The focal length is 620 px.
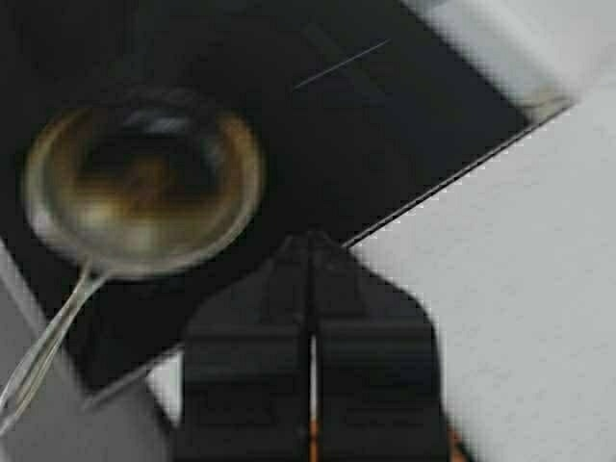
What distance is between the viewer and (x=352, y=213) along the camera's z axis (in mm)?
624

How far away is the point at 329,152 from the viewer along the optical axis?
0.65m

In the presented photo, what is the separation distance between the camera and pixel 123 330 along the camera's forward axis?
20.88 inches

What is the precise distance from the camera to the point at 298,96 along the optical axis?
0.67 m

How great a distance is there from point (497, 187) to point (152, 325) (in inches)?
15.21

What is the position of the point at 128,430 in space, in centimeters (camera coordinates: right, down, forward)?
(-17.0, 17.7, 50.5)

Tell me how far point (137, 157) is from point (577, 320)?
466mm

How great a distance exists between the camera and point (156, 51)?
663mm

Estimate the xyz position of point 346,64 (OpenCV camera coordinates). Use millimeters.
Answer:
(11, -173, 708)

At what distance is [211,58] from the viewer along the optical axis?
26.49 inches

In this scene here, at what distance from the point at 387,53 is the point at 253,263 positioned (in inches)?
12.29

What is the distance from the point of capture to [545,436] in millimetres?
565

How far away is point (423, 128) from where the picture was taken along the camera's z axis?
27.13 inches

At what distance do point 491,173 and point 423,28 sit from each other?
0.21 m

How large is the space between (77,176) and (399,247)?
318mm

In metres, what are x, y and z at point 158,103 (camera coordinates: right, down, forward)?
(-0.183, -0.115, 0.635)

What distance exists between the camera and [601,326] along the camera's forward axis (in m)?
0.62

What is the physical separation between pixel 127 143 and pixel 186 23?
170 mm
